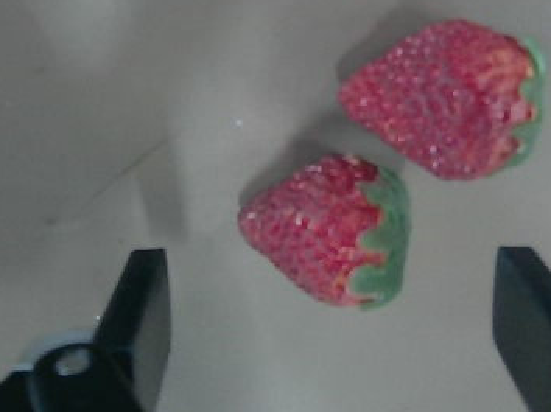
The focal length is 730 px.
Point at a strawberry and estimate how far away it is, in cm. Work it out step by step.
Pixel: (332, 227)
Opposite edges: (288, 179), (400, 278)
Size in pixels = √((400 - 288)² + (278 - 179)²) = 149 px
Physical size ≈ 3.1 cm
Depth = focal length × physical size / size in pixels = 730 × 3.1 / 149 = 15.2 cm
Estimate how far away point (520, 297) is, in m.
0.13
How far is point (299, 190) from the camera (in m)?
0.15
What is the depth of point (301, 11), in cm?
14.1
